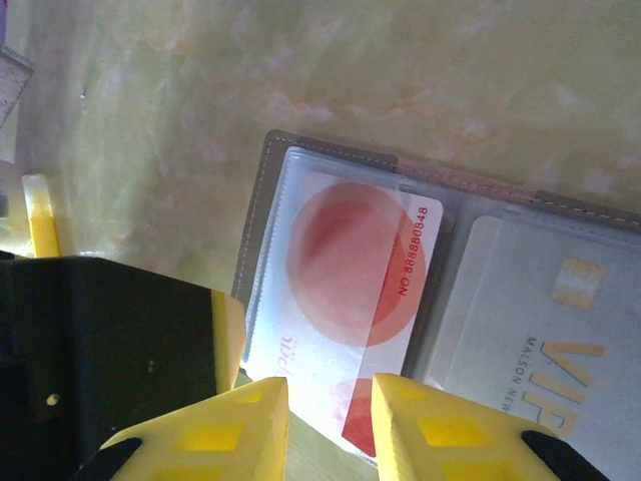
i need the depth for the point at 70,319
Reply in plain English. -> The distance between the lens and the point at 70,319 is 8.8 cm.
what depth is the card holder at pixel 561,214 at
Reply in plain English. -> The estimated depth of the card holder at pixel 561,214 from the camera is 9.7 cm.
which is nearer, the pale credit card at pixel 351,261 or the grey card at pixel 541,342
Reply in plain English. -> Between the pale credit card at pixel 351,261 and the grey card at pixel 541,342, the one that comes first in depth is the grey card.
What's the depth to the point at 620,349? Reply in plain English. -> As far as I can tell, the point at 620,349 is 9.0 cm from the camera.
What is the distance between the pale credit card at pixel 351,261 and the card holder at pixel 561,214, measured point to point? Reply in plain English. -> A straight line from the pale credit card at pixel 351,261 to the card holder at pixel 561,214 would be 6.2 cm long.
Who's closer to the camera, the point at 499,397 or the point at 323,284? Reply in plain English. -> The point at 499,397 and the point at 323,284 differ in depth, and the closer of them is the point at 499,397.
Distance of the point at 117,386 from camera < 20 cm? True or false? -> true
